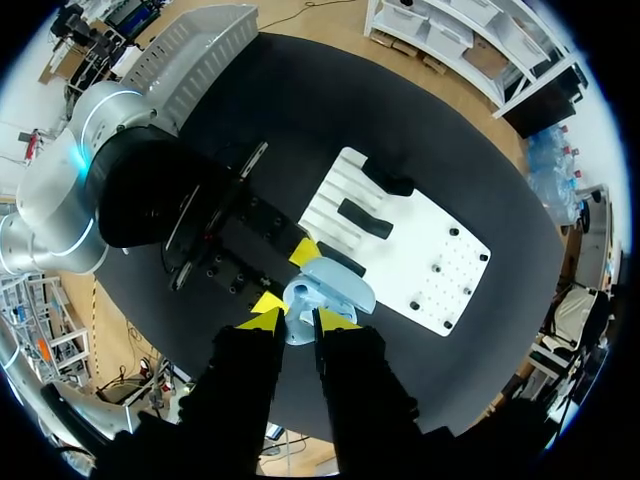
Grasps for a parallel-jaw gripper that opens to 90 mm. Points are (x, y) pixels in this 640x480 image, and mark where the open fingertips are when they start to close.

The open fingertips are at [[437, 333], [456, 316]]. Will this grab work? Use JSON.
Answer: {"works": true}

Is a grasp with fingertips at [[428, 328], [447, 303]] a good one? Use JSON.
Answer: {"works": false, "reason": "misses"}

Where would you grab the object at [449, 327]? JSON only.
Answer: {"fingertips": [[440, 332], [454, 317]]}

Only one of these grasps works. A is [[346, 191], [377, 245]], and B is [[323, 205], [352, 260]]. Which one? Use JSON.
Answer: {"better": "A", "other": "slips"}

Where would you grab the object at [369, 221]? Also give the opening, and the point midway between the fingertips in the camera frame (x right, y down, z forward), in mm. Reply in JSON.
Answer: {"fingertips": [[353, 234], [369, 205]], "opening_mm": 42, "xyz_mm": [68, -17, 257]}

